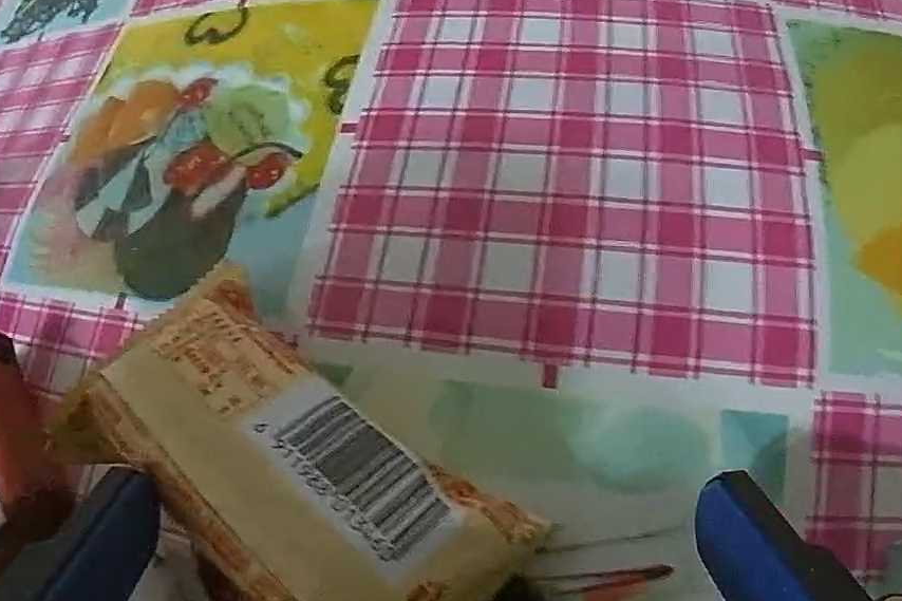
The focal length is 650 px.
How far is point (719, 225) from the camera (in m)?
0.143
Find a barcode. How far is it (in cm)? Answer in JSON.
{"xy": [383, 493], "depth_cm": 10.7}
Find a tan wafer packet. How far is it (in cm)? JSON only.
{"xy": [354, 550], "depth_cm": 9.9}
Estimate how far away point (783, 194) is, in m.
0.142
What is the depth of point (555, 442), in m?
0.134
